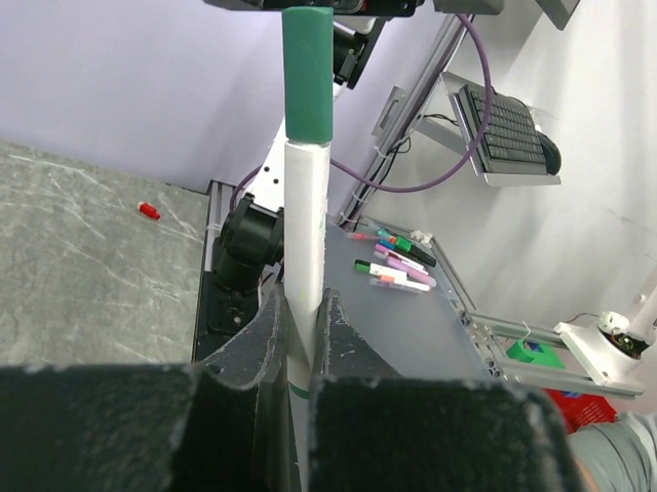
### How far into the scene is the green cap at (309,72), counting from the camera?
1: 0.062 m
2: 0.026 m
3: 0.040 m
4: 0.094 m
4

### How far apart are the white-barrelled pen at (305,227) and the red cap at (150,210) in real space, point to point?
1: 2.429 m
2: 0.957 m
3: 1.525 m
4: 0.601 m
4

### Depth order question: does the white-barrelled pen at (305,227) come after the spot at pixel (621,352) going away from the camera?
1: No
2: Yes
1

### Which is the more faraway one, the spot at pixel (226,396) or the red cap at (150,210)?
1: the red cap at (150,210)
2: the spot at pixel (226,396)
1

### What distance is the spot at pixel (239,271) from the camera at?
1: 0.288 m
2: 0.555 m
2

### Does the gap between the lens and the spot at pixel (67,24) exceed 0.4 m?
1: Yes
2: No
1

